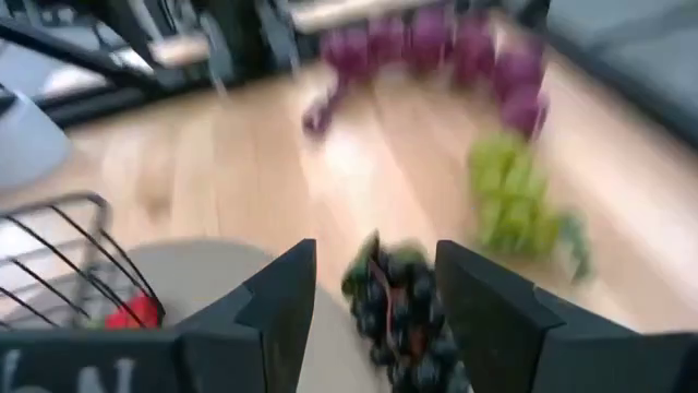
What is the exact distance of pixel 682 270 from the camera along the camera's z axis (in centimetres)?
25.8

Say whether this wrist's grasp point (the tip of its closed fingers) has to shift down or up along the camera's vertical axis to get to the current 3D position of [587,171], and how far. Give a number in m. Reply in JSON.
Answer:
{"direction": "up", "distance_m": 0.040}

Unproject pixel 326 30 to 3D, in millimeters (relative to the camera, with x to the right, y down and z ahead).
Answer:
(-35, -266, 566)

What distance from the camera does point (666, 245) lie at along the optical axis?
27.2 centimetres

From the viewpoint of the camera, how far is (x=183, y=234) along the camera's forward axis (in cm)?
35.0

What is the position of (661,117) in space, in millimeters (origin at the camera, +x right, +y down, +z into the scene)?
(311, -76, 343)

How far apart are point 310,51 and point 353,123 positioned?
0.600 ft

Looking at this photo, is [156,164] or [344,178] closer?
[344,178]

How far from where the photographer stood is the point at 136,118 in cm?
51.0

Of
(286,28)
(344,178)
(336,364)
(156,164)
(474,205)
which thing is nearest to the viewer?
(336,364)

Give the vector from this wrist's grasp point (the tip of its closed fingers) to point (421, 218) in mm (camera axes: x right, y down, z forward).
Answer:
(57, 4, 214)

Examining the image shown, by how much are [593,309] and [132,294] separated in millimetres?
376

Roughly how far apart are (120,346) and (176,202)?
0.39 m

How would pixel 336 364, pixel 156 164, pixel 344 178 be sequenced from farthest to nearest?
1. pixel 156 164
2. pixel 344 178
3. pixel 336 364

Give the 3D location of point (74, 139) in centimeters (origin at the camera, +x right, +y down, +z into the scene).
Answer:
(-39.2, -7.9, 49.6)

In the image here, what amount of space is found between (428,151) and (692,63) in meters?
1.79

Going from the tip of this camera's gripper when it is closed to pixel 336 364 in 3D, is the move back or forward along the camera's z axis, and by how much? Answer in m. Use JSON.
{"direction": "forward", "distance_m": 0.141}

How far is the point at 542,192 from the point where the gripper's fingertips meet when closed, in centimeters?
19.3

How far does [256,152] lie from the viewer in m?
0.42

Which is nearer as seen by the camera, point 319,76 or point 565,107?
point 565,107

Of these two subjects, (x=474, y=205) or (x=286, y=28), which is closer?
(x=474, y=205)

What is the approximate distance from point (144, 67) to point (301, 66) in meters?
0.25

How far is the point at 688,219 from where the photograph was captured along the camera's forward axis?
0.28 m

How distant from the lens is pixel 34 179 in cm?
42.9

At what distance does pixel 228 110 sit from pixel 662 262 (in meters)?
0.49

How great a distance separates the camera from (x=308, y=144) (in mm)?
414

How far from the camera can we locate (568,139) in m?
0.36
